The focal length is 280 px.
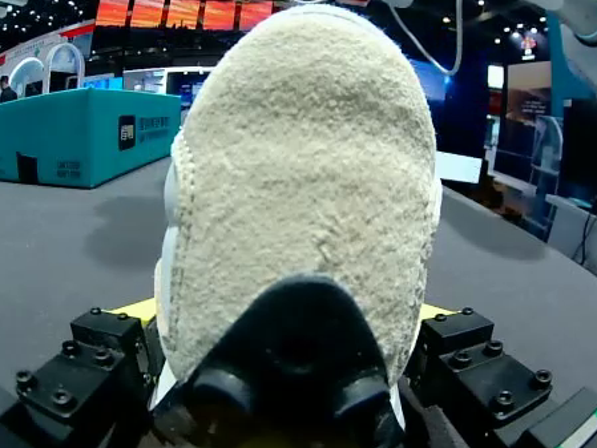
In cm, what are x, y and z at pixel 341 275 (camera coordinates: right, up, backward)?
(0.9, -1.1, -6.1)

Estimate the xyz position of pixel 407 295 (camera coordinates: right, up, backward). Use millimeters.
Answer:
(27, -18, -65)

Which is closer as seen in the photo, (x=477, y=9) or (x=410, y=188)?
(x=410, y=188)

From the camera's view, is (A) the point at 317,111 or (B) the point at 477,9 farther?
(B) the point at 477,9

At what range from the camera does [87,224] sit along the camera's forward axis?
21.7 cm

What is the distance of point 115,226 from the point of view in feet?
0.729

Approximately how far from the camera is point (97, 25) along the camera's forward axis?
3.552m

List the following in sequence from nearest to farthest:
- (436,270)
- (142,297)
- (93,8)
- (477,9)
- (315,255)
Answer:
(315,255) < (142,297) < (436,270) < (477,9) < (93,8)

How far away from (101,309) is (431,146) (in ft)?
0.563

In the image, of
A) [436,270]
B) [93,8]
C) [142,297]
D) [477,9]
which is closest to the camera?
[142,297]

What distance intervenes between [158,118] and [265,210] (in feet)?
1.823

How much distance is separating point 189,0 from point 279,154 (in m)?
6.064

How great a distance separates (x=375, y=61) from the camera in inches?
2.42

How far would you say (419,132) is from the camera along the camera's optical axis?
6.6cm

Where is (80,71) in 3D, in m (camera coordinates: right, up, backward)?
(-4.522, 3.019, -3.832)

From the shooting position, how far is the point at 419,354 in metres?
0.080

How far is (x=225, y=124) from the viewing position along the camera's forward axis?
6.2 cm

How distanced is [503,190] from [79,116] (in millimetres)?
4947

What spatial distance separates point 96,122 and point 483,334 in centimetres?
43.6

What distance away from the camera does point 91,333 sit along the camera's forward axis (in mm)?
63

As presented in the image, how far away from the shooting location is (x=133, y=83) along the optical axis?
4186 millimetres

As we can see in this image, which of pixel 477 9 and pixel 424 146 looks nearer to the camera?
pixel 424 146

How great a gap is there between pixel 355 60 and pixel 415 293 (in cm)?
6.1
